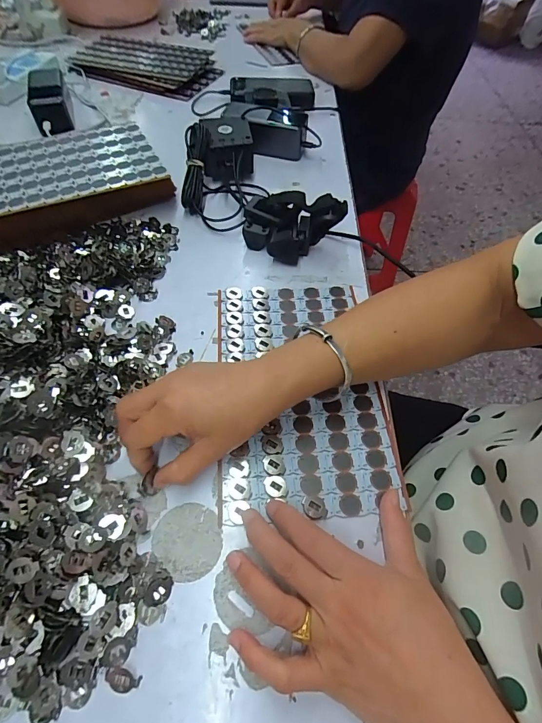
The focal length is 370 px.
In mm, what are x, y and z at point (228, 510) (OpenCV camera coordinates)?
(-34, 120, 295)

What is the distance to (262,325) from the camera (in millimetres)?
396

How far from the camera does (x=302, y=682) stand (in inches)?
8.76

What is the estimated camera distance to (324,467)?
1.047ft

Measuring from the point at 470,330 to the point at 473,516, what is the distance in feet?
0.485

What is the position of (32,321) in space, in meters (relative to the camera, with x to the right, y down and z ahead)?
(-0.227, -0.038, 0.350)

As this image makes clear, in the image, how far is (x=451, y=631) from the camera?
22.4 cm

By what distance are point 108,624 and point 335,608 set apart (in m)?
0.151

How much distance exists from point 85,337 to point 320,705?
1.170 ft

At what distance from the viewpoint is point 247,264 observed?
45.9 centimetres

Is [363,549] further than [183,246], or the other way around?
[183,246]

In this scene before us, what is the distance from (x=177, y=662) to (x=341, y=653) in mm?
110

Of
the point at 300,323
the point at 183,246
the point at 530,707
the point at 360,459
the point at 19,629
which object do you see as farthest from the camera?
the point at 183,246

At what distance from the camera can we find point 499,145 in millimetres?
2127

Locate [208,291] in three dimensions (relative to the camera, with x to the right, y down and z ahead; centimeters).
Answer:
(-7.3, -8.2, 43.2)

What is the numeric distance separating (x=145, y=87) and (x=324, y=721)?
3.103ft

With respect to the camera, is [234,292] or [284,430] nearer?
[284,430]

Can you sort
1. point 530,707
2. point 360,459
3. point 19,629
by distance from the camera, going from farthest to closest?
1. point 360,459
2. point 19,629
3. point 530,707

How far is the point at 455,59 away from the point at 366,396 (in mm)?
850

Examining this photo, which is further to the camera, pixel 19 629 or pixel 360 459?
pixel 360 459

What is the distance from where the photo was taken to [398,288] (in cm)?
32.4

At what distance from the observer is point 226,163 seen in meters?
0.516

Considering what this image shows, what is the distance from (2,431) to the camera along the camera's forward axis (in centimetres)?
28.0
